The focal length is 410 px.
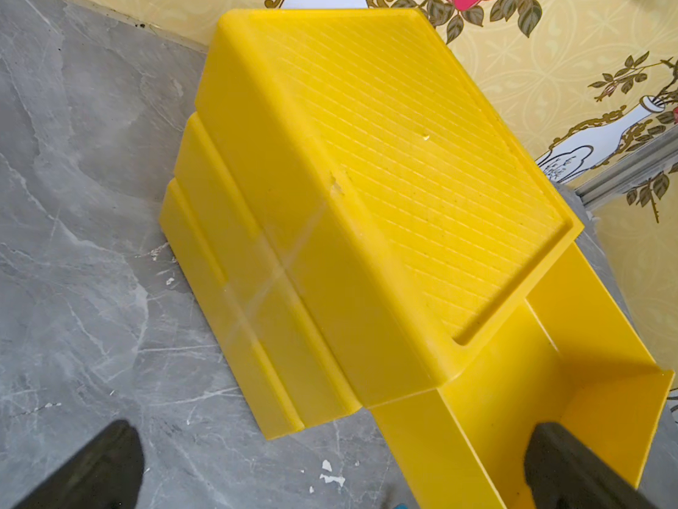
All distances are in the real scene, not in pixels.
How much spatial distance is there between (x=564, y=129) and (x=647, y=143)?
7.34 inches

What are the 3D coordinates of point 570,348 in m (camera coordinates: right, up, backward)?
(0.179, -0.066, -0.331)

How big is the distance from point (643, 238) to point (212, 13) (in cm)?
83.7

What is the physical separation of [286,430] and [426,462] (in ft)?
0.409

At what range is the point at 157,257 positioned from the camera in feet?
1.199

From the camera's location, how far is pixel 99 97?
1.299 ft

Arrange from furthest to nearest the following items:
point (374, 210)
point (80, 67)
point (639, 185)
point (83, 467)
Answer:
point (639, 185) → point (80, 67) → point (374, 210) → point (83, 467)

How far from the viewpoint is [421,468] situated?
0.700 feet

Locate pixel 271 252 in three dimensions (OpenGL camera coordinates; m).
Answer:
(-0.040, 0.002, -0.241)

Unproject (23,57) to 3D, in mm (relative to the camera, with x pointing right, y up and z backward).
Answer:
(-307, 179, -372)

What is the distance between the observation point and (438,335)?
18.4 centimetres

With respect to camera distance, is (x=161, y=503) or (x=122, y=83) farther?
(x=122, y=83)

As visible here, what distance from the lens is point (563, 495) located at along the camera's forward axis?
0.284 feet

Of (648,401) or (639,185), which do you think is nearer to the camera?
(648,401)

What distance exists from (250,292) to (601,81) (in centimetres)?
65.3

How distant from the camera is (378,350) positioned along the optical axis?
7.93 inches

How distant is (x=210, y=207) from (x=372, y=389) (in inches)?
6.12

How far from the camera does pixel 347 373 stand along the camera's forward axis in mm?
229

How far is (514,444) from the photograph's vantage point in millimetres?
281

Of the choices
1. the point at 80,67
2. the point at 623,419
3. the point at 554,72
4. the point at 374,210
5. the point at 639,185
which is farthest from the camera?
the point at 639,185

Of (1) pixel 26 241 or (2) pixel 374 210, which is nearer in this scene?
(2) pixel 374 210

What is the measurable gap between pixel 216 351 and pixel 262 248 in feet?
0.497

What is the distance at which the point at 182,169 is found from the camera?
29.1 centimetres
